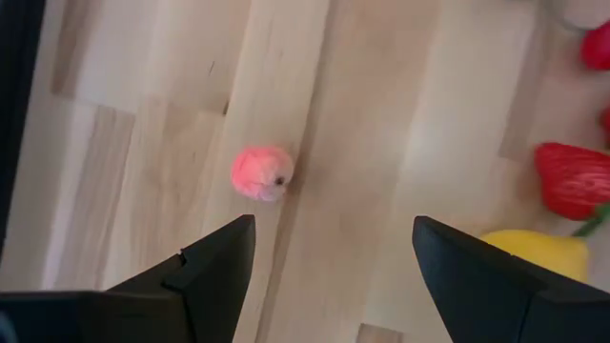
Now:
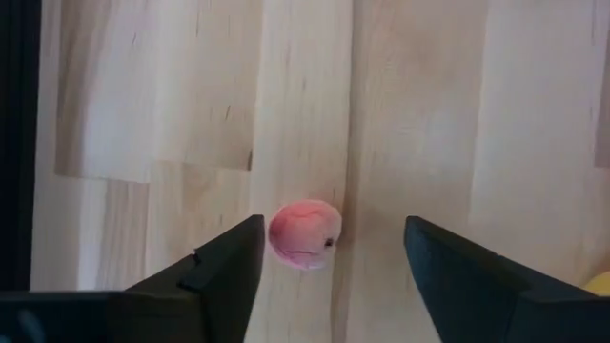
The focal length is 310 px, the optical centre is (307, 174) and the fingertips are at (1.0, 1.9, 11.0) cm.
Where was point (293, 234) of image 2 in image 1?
[251, 169]
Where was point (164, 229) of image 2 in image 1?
[143, 156]
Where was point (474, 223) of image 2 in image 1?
[400, 188]
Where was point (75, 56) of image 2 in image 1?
out of view
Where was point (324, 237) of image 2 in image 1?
[276, 174]
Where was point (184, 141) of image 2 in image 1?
[172, 83]
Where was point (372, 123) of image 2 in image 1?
[332, 91]
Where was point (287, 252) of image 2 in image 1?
[244, 183]
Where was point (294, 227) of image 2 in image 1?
[253, 163]
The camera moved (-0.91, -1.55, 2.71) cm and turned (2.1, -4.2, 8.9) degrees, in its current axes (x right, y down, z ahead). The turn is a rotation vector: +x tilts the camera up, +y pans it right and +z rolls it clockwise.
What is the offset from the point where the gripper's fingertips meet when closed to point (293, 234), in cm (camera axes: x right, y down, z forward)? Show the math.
Match in image 1: (251, 169)
Lens distortion: small
Corrected for the turn = (251, 169) rotated by (-2.1, 4.2, -8.9) degrees = (275, 187)
Shift in y = 187 - 234 = -47 px
Pixels from centre = 187 - 174 = 13 px
Depth = (focal length · move down - pixels from centre · move ahead) / shift = (310 · (-1.55) - 13 · 2.71) / (-47) = (-480.5 - 35.23) / (-47) = -515.73 / (-47) = 11.0 cm
Right of the camera = (x - centre x) · depth / focal length = (293 - 307) · 11.0 / 310 = -0.5 cm
Down from the camera = (y - centre y) · depth / focal length = (234 - 174) · 11.0 / 310 = 2.1 cm
Offset = (right, down, depth) - fingertips = (-0.5, 2.1, 11.0) - (1.0, 1.9, 11.0) = (-1.5, 0.2, 0.0) cm
Is that point where the fingertips would close? yes
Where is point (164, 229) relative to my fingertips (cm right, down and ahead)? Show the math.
Match in image 1: (143, 156)
Lens distortion: small
Corrected for the turn = (143, 156) rotated by (-2.1, 4.2, -8.9) degrees = (171, 191)
Shift in y = 191 - 229 = -38 px
Pixels from centre = 191 - 174 = 17 px
Depth = (focal length · move down - pixels from centre · move ahead) / shift = (310 · (-1.55) - 17 · 2.71) / (-38) = (-480.5 - 46.07) / (-38) = -526.57 / (-38) = 13.9 cm
Right of the camera = (x - centre x) · depth / focal length = (164 - 307) · 13.9 / 310 = -6.4 cm
Down from the camera = (y - centre y) · depth / focal length = (229 - 174) · 13.9 / 310 = 2.5 cm
Offset = (right, down, depth) - fingertips = (-6.4, 2.5, 13.9) - (1.0, 1.9, 11.0) = (-7.4, 0.6, 2.9) cm
Is that point where the fingertips would close? no
